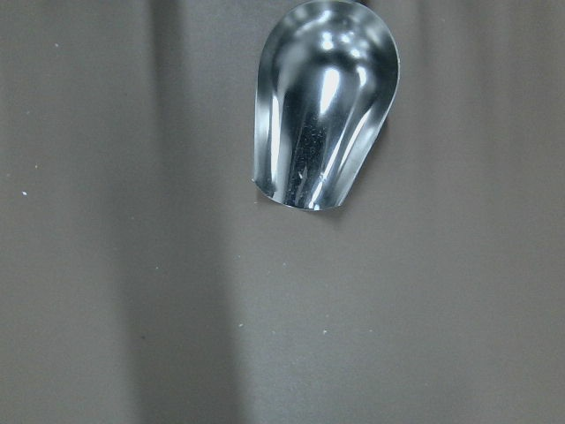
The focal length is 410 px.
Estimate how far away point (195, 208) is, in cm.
32.2
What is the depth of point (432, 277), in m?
0.33
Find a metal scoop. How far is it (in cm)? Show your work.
Location: (328, 79)
Opposite edges: (257, 91), (385, 116)
Size in pixels = sqrt((385 - 257)^2 + (116 - 91)^2) = 130 px
True size ≈ 9.3 cm
Depth = focal length * true size / size in pixels = 410 * 9.3 / 130 = 29.3 cm
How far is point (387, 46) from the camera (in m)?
0.28
